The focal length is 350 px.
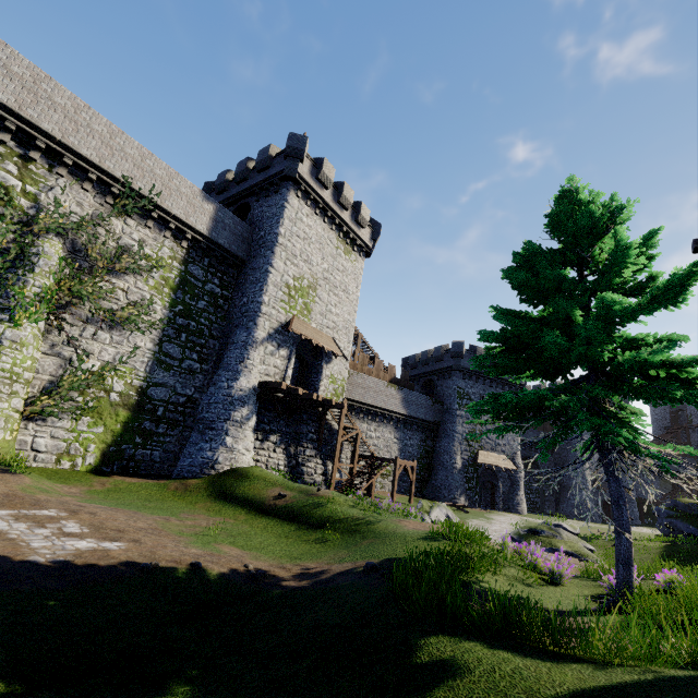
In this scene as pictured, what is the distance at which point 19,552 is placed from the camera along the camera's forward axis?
6387mm

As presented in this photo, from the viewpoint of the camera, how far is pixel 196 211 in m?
20.8

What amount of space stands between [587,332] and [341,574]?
7.16 meters

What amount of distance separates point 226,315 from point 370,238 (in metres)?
15.1

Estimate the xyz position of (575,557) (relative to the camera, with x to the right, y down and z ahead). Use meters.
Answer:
(10.85, 10.01, 16.73)

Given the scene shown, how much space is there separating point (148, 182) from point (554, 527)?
28.6m

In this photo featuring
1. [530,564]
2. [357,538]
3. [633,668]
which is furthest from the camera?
[357,538]

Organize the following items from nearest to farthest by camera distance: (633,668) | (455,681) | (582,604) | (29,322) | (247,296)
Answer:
(455,681) < (633,668) < (582,604) < (29,322) < (247,296)

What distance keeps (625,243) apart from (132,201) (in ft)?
67.9

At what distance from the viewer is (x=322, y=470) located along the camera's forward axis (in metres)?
23.7

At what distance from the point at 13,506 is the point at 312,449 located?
16109 millimetres

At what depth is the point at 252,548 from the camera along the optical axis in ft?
33.4

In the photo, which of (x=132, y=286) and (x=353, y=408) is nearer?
(x=132, y=286)

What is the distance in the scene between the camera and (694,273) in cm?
730

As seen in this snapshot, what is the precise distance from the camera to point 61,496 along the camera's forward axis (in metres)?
11.3

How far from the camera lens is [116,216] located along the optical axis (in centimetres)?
1739

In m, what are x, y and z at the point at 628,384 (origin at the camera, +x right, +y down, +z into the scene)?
(5.91, 0.75, 7.37)

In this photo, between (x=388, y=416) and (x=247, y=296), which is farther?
(x=388, y=416)

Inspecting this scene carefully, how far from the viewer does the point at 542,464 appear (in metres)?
45.6

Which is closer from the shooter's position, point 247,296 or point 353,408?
point 247,296

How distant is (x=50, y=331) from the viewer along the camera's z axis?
603 inches

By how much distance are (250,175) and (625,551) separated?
95.4 feet

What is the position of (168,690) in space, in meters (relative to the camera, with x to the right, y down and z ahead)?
(-2.04, 3.87, 3.95)
